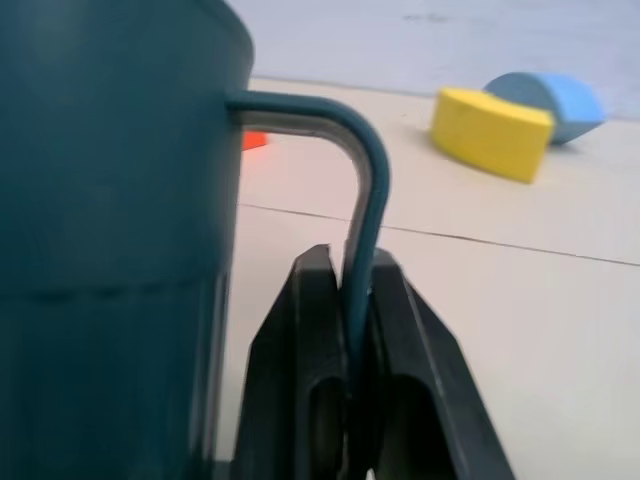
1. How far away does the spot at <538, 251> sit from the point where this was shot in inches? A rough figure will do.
approx. 9 inches
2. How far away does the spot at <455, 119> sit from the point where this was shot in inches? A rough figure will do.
approx. 14 inches
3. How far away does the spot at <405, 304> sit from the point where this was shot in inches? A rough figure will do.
approx. 3 inches
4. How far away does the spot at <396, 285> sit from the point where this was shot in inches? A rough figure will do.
approx. 3 inches
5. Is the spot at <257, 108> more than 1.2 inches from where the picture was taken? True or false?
true
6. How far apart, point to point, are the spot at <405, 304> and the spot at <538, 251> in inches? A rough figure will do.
approx. 8 inches
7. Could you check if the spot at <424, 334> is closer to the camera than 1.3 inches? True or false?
false
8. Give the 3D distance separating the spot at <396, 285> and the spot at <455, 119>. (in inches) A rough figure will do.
approx. 12 inches
